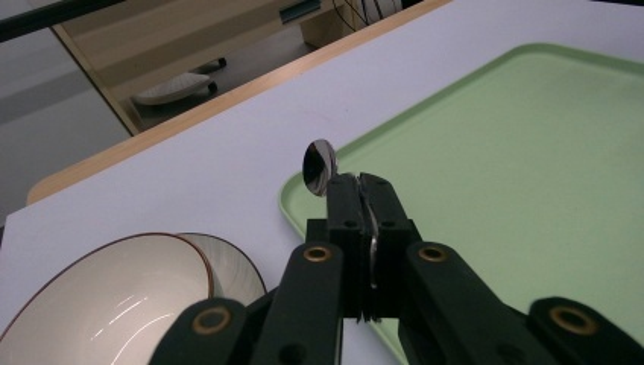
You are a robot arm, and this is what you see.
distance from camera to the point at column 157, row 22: 121.2cm
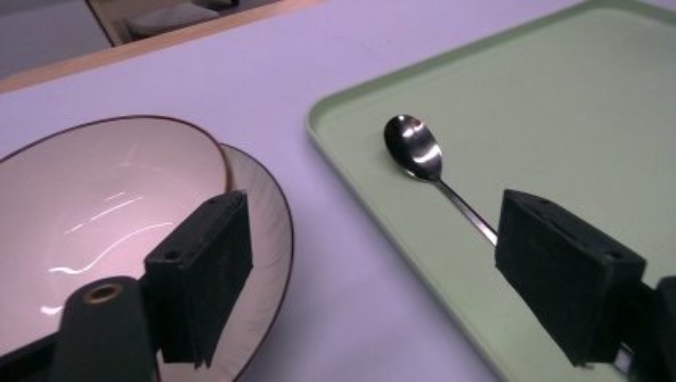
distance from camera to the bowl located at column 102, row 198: 17.6cm
